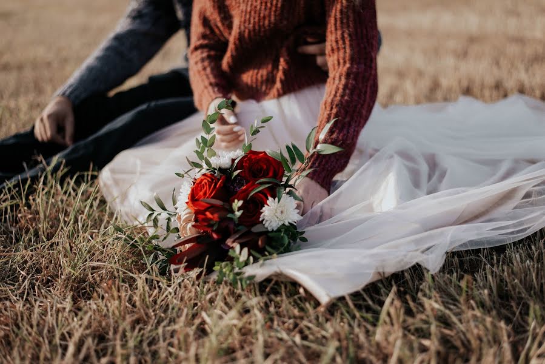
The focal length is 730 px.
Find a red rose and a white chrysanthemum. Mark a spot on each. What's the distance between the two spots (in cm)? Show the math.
Red rose: at (259, 167), depth: about 110.8 cm
White chrysanthemum: at (279, 213), depth: about 108.5 cm
Difference in the image plane: about 7.6 cm
Depth difference = 110.8 - 108.5 = 2.3 cm
Straight-line distance = sqrt(difference in the image plane^2 + depth difference^2) = sqrt(7.6^2 + 2.3^2) = 7.9 cm
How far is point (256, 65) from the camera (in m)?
1.423
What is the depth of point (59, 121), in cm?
159.2
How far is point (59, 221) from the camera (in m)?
1.390
